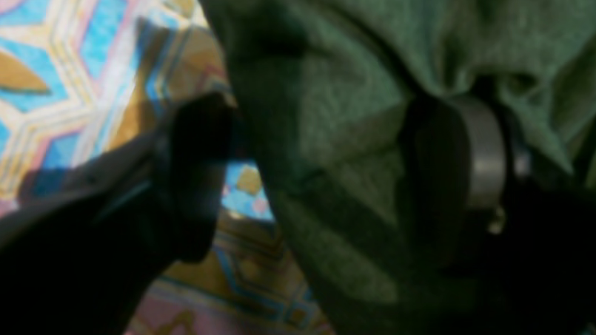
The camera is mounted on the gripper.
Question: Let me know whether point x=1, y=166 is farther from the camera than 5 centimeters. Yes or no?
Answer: Yes

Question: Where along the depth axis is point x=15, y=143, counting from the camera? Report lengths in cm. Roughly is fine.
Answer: Approximately 11 centimeters

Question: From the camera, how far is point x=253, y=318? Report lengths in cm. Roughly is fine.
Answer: Approximately 15 centimeters

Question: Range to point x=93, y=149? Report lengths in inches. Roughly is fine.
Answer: Approximately 5 inches

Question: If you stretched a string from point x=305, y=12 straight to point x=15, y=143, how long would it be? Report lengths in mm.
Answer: Approximately 84 millimeters

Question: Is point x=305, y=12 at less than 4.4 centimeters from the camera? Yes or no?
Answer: No

